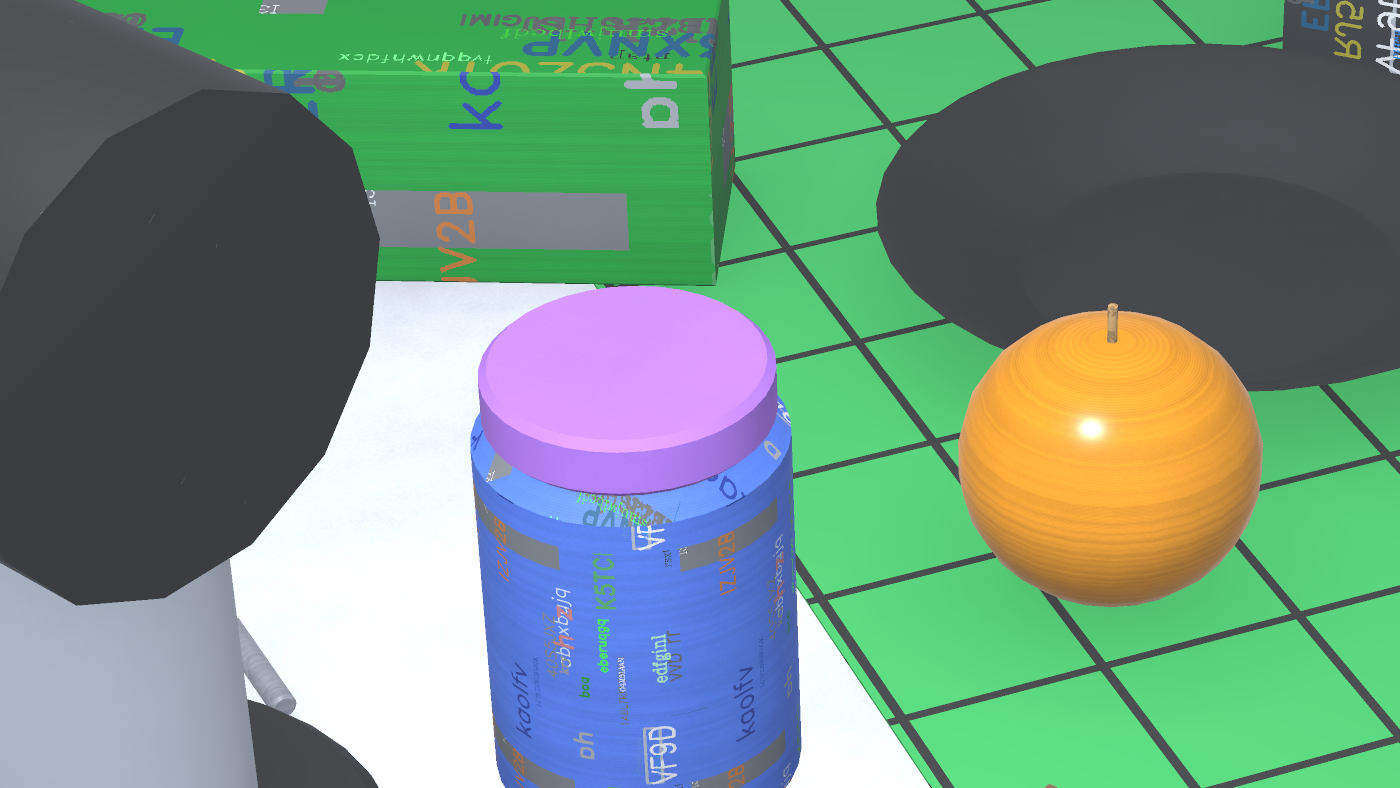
Would you say the jar at <637, 546> or the plate at <1167, 205> is farther from the camera?
=> The plate
Find the depth of the point at <1008, 486>.
=> 102.2cm
What's the range from the camera to the point at <826, 92>?
=> 128.0cm
How far does the plate at <1167, 205> sit from the jar at <637, 546>?
=> 33.1cm
